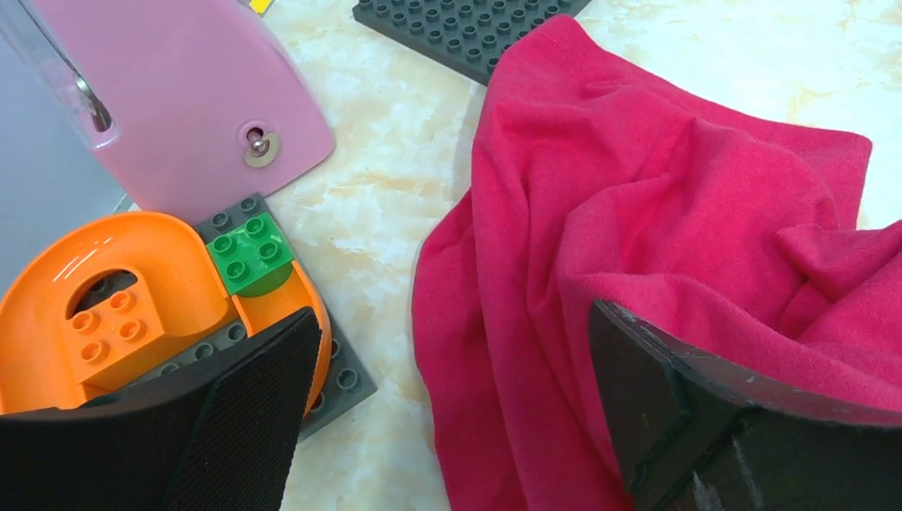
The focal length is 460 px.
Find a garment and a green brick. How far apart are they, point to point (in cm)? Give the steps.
Garment: at (665, 204), depth ~ 21.7 cm
Green brick: at (252, 256), depth ~ 20.9 cm
Offset in the image plane ~ 19.3 cm
Depth offset = 21.7 - 20.9 = 0.8 cm
Total distance = sqrt(offset in the image plane**2 + depth offset**2) = sqrt(19.3**2 + 0.8**2) = 19.3 cm
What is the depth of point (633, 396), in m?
0.10
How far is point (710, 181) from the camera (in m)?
0.21
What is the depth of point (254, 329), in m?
0.19
